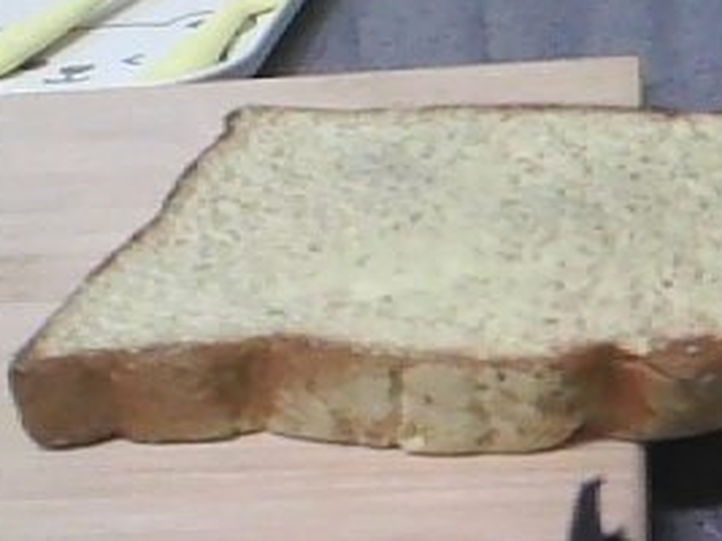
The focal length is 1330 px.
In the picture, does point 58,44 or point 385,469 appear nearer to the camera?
point 385,469

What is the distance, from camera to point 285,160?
31.0 cm

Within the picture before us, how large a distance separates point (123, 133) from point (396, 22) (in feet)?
0.480

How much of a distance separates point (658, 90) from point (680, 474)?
19.2cm

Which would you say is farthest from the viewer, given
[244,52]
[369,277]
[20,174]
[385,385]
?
[244,52]

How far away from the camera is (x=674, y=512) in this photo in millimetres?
232

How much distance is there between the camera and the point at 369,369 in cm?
22.7

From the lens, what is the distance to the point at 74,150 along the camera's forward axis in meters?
0.375

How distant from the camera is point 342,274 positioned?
0.255 meters

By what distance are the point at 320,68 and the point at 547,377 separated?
0.258 m

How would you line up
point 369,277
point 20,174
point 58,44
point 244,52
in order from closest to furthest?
1. point 369,277
2. point 20,174
3. point 244,52
4. point 58,44

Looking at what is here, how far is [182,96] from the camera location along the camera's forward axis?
403mm

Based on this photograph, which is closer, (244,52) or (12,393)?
(12,393)

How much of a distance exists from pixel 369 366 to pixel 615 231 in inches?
2.39

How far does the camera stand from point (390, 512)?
218 millimetres

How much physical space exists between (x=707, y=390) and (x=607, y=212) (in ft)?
0.186

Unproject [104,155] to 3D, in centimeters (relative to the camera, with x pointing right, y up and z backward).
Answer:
(-6.8, 3.1, -36.9)

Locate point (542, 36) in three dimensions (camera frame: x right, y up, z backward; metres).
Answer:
(0.063, 0.082, -0.461)

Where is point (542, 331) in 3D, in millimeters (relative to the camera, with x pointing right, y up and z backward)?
(31, -10, -227)

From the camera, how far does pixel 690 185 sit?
268mm

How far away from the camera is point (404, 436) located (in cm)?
23.0

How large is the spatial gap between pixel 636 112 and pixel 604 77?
70mm

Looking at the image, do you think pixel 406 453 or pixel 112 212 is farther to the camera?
pixel 112 212
